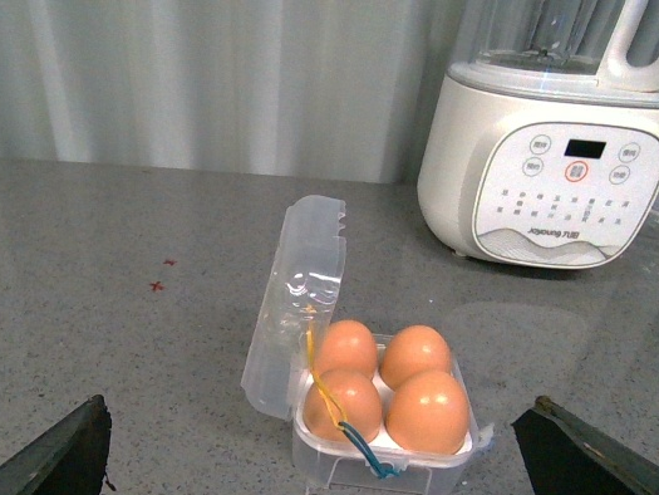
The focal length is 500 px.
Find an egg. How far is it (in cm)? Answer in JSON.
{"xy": [427, 420], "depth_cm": 25.8}
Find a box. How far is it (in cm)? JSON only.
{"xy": [299, 304], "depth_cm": 23.0}
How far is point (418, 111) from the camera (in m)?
0.679
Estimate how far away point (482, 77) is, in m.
0.456
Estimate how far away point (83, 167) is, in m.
0.728
